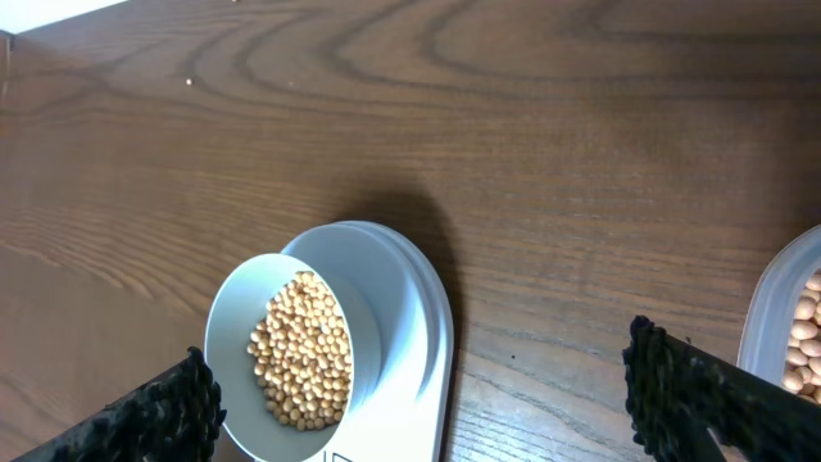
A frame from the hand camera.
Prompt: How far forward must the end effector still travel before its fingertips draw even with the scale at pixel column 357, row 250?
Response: 16.6 cm

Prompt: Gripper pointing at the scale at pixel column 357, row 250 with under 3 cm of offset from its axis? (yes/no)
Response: no

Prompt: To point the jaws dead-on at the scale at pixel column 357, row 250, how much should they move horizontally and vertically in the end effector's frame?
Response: 3.3 cm left, then 5.3 cm down

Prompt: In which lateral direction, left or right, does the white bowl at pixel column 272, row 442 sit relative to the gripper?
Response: left

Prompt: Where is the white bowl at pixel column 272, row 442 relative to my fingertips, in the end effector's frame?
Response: 8.1 cm left, then 14.9 cm down, then 10.0 cm forward

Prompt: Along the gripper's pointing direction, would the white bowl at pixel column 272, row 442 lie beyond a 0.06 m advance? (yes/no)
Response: yes

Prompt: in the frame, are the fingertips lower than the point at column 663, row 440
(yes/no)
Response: no

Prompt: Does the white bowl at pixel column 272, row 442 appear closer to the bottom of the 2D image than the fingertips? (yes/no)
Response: yes

